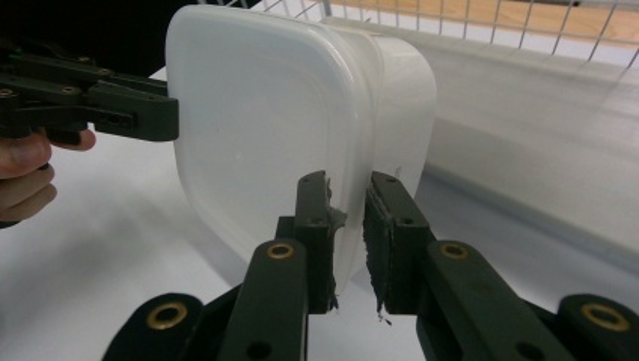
Prompt: For this image, determine the depth of pixel (x=297, y=143). Answer in cm. Number only.
Response: 13

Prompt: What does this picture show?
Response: A white plastic container with a lid stands on its side on a white surface, with a dark gripper's jaws at its edge, another dark gripper and a person's fingers at the left, and a wire rack behind.

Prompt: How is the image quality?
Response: Slightly soft and grainy

Prompt: Which one is less deep in the scene, the container located at (x=293, y=128) or pixel (x=53, y=235)?
Response: container located at (x=293, y=128)

Prompt: How far into the scene is pixel (x=309, y=244), counting from the camera? Answer in cm. Number only.
Response: 7

Prompt: Between pixel (x=100, y=118) and pixel (x=415, y=276), which is further from where the shot was taken?
Response: pixel (x=100, y=118)

